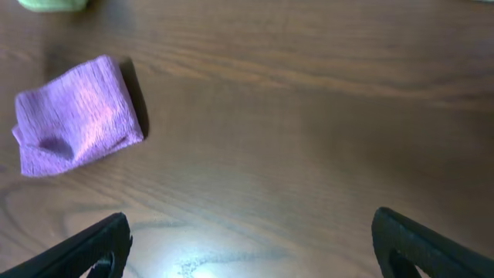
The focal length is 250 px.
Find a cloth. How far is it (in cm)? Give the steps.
Position in the image: (78, 123)
Endpoints: (17, 141), (129, 95)
Apparent size = sqrt((129 - 17)**2 + (141 - 95)**2) = 121 px
True size ~ 15.7 cm
Distance from the camera = focal length * true size / apparent size = 250 * 15.7 / 121 = 32.4 cm
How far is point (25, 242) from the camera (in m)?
0.318
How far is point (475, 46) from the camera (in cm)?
26.4
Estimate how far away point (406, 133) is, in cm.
25.4
